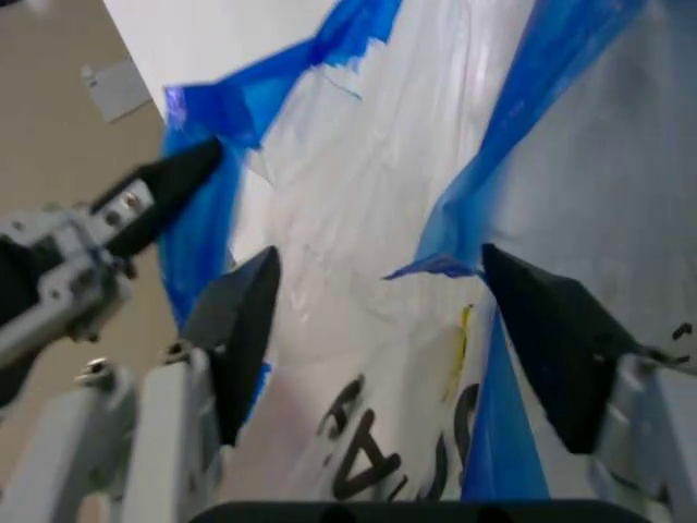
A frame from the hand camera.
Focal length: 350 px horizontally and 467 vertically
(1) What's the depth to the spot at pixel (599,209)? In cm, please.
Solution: 19.6cm
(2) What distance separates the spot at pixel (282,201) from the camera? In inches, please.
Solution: 20.6in
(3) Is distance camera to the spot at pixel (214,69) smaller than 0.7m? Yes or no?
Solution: yes
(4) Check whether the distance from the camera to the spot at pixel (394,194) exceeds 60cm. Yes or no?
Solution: no
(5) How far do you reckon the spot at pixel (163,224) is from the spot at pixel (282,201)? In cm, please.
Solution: 36.2cm
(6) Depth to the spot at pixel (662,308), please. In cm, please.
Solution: 19.9cm
